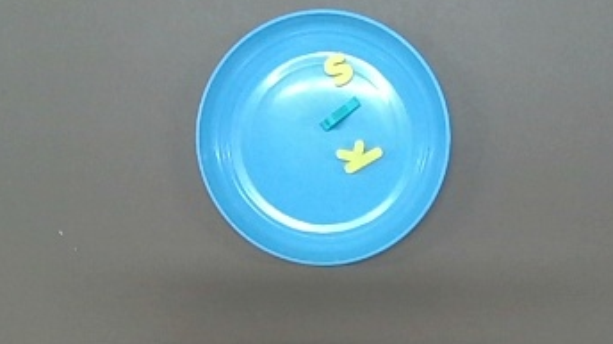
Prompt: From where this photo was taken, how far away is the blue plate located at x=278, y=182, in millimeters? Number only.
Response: 557

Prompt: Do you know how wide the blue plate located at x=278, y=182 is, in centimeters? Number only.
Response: 19.8

